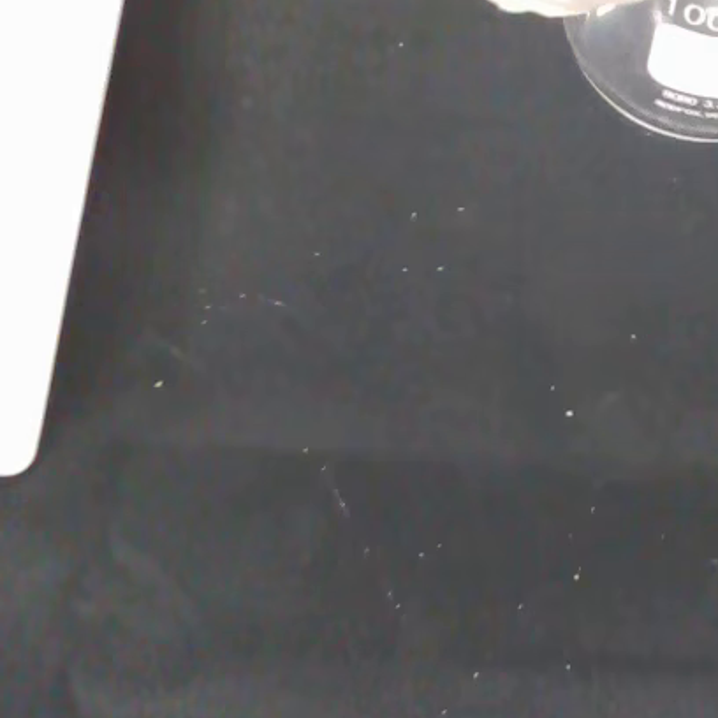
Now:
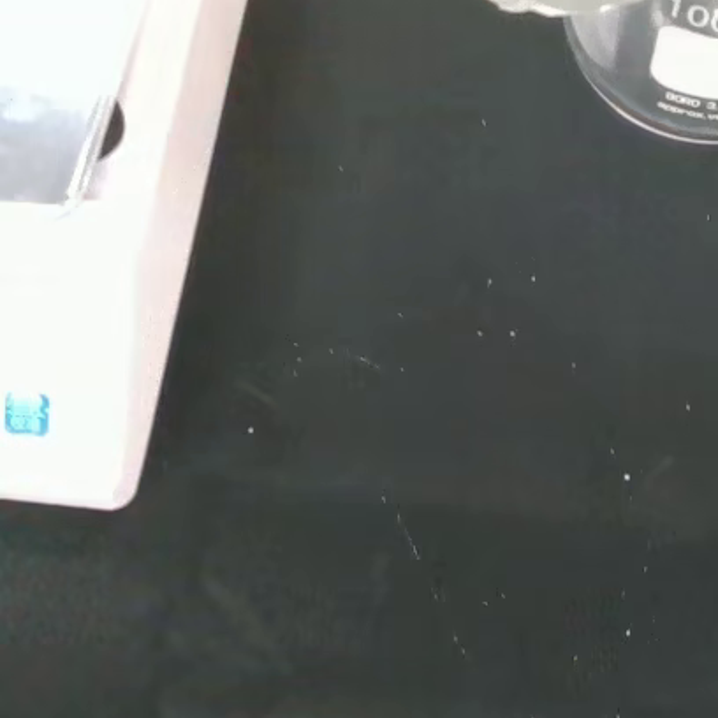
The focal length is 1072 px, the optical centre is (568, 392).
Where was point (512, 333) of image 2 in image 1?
[439, 268]
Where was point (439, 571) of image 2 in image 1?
[368, 522]
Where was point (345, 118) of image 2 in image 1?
[251, 53]
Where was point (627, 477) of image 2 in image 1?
[568, 413]
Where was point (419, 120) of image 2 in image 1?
[331, 51]
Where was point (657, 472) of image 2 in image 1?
[600, 406]
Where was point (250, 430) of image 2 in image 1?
[159, 384]
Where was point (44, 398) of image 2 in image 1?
out of view
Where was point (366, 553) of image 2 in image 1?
[289, 507]
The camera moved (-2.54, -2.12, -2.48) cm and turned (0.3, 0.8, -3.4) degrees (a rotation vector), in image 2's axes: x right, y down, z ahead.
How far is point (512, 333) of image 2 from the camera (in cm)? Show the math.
In image 1: (439, 268)
Lens distortion: small
Corrected for the turn = (439, 268) rotated by (-0.3, -0.8, 3.4) degrees = (431, 266)
Disparity in x = 431 − 512 = -81 px
Pixels from centre = 431 − 568 = -137 px
Depth = (focal length × move right − pixels from centre × move ahead) / disparity = (1072 × (-2.54) − (-137) × (-2.48)) / (-81) = (-2722.88 − 339.76) / (-81) = -3062.64 / (-81) = 37.8 cm
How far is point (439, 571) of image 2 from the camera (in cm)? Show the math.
In image 1: (368, 522)
Lens distortion: small
Corrected for the turn = (368, 522) rotated by (-0.3, -0.8, 3.4) degrees = (345, 515)
Disparity in x = 345 − 439 = -94 px
Pixels from centre = 345 − 568 = -223 px
Depth = (focal length × move right − pixels from centre × move ahead) / disparity = (1072 × (-2.54) − (-223) × (-2.48)) / (-94) = (-2722.88 − 553.04) / (-94) = -3275.92 / (-94) = 34.9 cm
